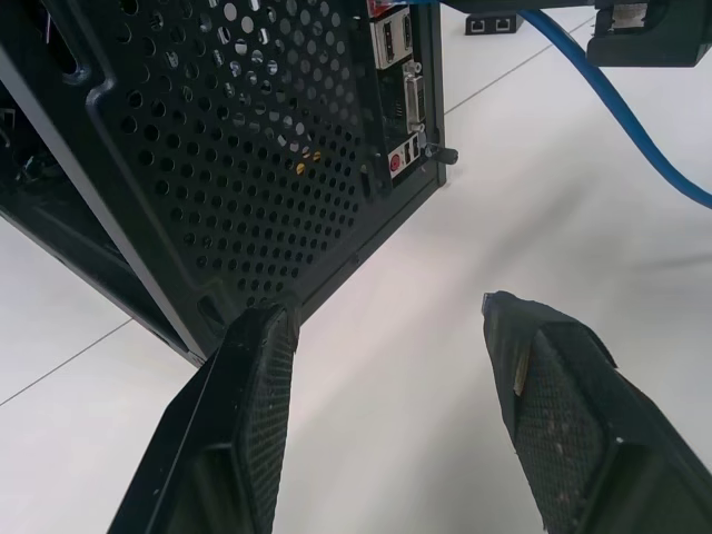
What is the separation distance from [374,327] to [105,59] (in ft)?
0.489

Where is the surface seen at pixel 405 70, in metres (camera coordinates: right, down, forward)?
(0.024, -0.100, 0.219)

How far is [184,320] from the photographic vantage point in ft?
0.552

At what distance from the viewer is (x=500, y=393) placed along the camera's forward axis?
0.092m

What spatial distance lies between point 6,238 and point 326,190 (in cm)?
30.8

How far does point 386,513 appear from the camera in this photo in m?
0.144

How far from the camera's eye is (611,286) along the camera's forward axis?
7.92 inches

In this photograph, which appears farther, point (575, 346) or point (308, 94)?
point (308, 94)

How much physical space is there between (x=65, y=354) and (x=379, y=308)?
0.577 feet

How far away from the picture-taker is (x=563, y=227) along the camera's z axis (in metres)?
0.237

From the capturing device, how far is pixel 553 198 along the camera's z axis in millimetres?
257

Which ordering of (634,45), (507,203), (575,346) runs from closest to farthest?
(575,346)
(634,45)
(507,203)

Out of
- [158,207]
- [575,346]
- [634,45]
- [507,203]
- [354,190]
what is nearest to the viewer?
[575,346]

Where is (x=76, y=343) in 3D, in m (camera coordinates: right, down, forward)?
(-0.158, 0.042, 0.245)

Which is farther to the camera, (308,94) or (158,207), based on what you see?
(308,94)

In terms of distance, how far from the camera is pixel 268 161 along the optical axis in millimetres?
171

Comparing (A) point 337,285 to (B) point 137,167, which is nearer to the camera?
(B) point 137,167

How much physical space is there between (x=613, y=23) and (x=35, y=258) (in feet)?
1.220

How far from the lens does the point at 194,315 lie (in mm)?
170

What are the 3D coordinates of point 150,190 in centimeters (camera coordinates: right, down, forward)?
(-6.5, -2.5, 13.8)

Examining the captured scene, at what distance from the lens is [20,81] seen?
10.5cm

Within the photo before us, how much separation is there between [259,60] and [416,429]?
0.146 meters

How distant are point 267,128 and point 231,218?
37mm
